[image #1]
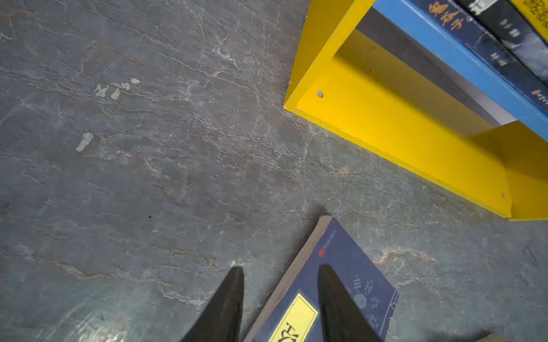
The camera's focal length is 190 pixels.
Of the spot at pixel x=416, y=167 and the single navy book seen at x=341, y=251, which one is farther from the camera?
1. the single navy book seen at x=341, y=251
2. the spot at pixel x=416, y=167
2
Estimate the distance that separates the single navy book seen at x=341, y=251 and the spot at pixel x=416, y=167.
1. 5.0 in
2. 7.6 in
2
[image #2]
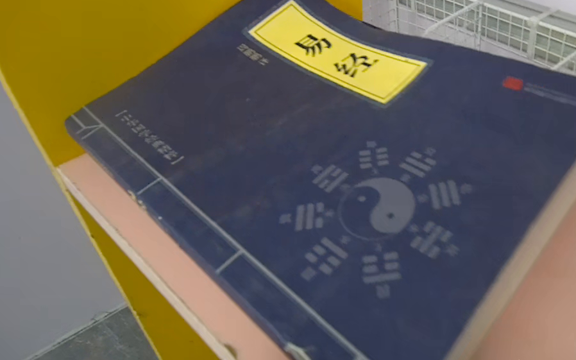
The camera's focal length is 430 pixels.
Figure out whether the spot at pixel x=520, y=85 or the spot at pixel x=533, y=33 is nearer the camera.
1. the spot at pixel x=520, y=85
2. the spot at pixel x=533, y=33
1
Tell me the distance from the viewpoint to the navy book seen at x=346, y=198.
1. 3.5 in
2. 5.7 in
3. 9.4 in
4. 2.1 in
2
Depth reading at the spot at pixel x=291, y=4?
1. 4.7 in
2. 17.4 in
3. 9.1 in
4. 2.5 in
3
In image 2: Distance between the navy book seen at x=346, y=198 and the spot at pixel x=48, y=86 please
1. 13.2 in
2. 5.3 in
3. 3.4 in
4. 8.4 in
2
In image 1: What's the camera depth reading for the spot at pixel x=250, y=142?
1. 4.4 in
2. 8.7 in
2
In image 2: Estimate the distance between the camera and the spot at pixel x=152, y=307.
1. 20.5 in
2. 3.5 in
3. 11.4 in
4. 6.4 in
3
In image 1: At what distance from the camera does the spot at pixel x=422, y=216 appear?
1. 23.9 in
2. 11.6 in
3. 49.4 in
2
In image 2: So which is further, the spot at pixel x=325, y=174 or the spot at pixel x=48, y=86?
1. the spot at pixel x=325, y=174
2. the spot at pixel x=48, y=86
2
